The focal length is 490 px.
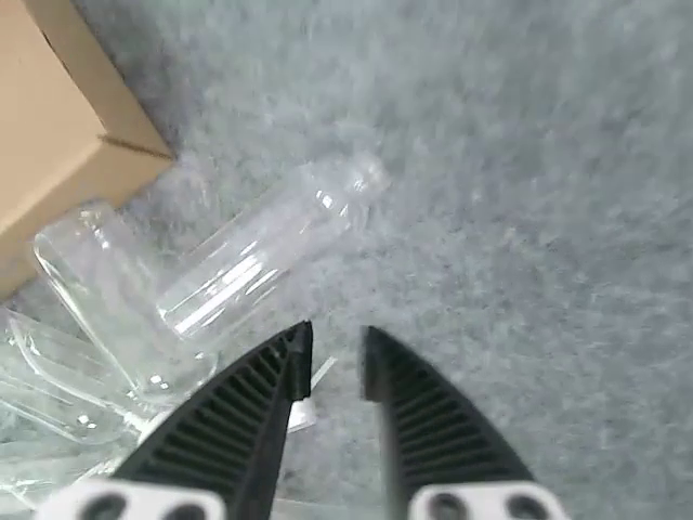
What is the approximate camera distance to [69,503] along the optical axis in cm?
7.1

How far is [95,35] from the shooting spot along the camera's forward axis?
0.810ft

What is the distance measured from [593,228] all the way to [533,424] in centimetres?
8.8

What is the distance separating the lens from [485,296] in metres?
0.21

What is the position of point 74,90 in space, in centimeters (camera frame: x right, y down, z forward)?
(-11.5, -7.0, 20.0)

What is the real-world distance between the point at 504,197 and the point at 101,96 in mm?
179

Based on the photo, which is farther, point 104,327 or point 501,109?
point 104,327

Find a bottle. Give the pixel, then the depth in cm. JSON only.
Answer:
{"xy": [265, 244], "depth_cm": 23.5}

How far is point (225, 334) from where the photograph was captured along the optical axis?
242 mm

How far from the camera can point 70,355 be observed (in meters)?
0.26

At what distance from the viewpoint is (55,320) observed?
0.860ft

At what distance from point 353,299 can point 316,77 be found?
0.10m

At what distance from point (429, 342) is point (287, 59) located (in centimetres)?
14.6

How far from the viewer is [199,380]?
0.810 feet

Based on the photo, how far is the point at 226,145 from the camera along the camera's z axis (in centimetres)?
23.5

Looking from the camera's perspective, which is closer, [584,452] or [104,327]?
[584,452]

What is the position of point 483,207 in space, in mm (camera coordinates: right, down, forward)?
(55, -23, 213)
